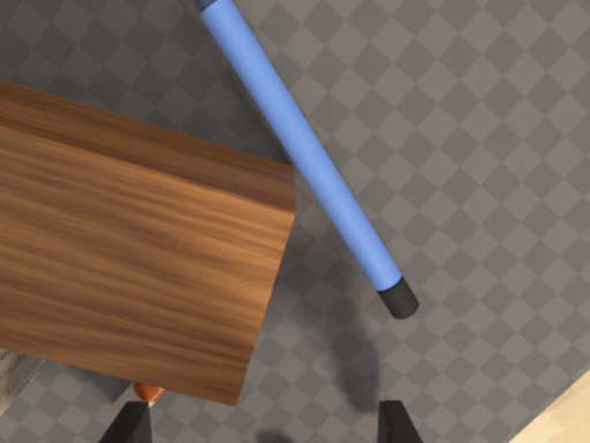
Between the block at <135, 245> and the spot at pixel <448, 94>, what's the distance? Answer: 4.2 inches
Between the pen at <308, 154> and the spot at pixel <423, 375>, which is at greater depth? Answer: the spot at pixel <423, 375>
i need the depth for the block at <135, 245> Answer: 4.0 inches
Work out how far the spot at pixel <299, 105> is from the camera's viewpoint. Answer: 6.1 inches
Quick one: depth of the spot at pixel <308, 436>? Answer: 7.4 inches
